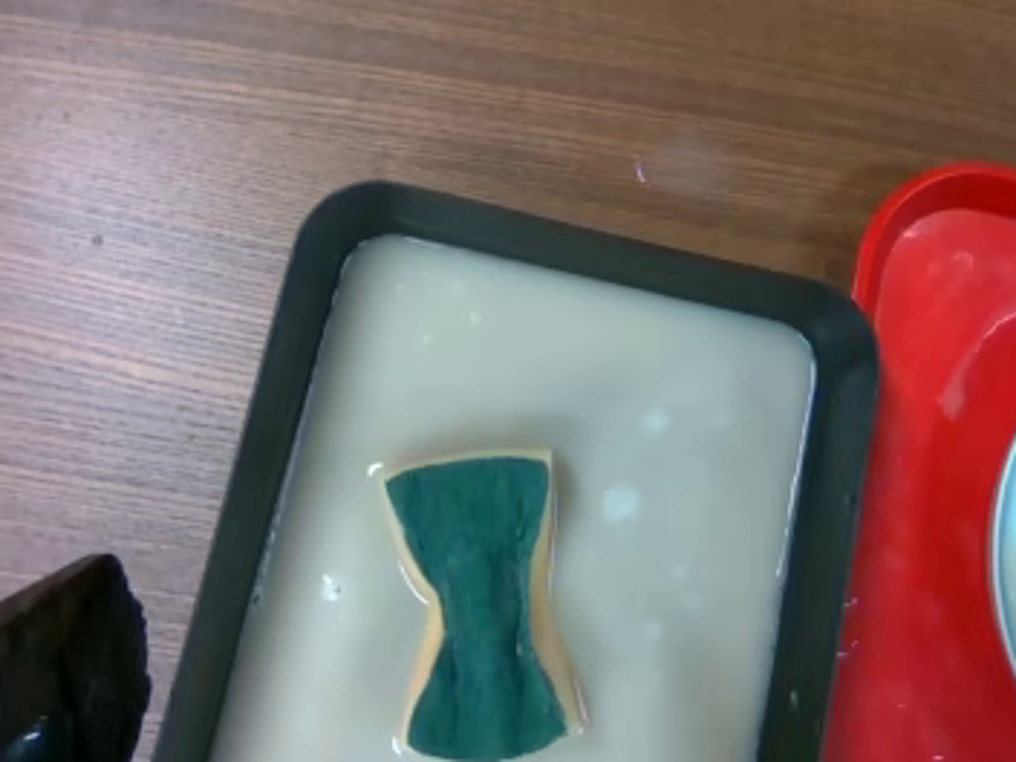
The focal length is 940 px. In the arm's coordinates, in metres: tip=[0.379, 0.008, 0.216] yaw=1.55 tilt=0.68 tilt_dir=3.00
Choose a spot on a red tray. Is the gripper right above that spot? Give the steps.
Red tray: at (1008, 258)
Spot straight below the gripper: (539, 519)
Error right in the picture ≈ 0.174 m
Error up in the picture ≈ 0.095 m
Picture right, in the arm's axes = (cos(yaw), sin(yaw)) = (cos(1.55), sin(1.55)) = (0.021, 1.000)
Picture up, in the arm's axes = (-sin(yaw), cos(yaw)) = (-1.000, 0.021)
Move = error right · picture right + error up · picture up = 0.174 · (0.021, 1.000) + 0.095 · (-1.000, 0.021) = (-0.091, 0.176) m
Goal = tip + move = (0.379, 0.008) + (-0.091, 0.176) = (0.288, 0.184) m
Length of the move = √((-0.091)² + 0.176²) = 0.198 m
Lined up (within 0.02 m)? 0.198 ≥ 0.02, so no
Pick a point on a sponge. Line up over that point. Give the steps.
Sponge: at (497, 702)
Spot straight below the gripper: (539, 519)
Error right in the picture ≈ -0.011 m
Error up in the picture ≈ -0.053 m
Picture right, in the arm's axes = (cos(yaw), sin(yaw)) = (cos(1.55), sin(1.55)) = (0.021, 1.000)
Picture up, in the arm's axes = (-sin(yaw), cos(yaw)) = (-1.000, 0.021)
Move = error right · picture right + error up · picture up = -0.011 · (0.021, 1.000) + (-0.053) · (-1.000, 0.021) = (0.053, -0.012) m
Goal = tip + move = (0.379, 0.008) + (0.053, -0.012) = (0.432, -0.004) m
Length of the move = √(0.053² + (-0.012)²) = 0.054 m
Lined up already (within 0.02 m)? 0.054 ≥ 0.02, so no
